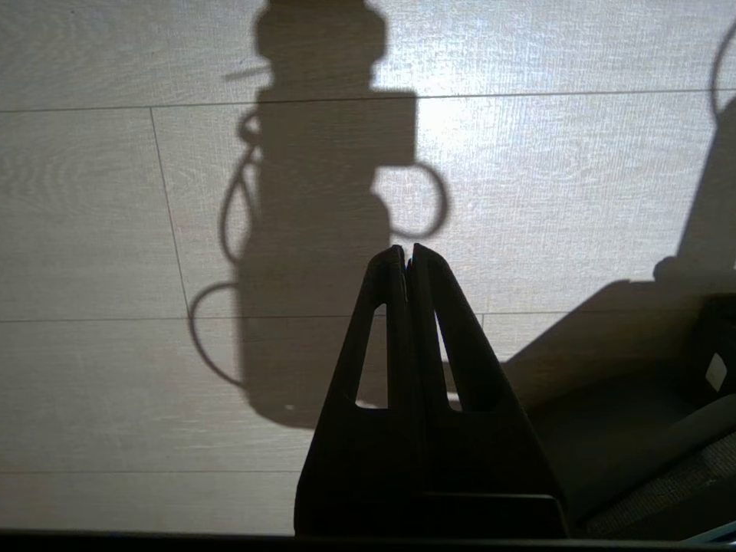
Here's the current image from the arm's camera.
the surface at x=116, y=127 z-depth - 0.416 m
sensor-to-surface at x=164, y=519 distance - 0.594 m
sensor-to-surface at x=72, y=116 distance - 0.413 m
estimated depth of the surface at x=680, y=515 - 0.274 m
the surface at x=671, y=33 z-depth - 0.384 m
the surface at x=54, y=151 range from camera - 0.424 m
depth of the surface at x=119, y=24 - 0.387 m
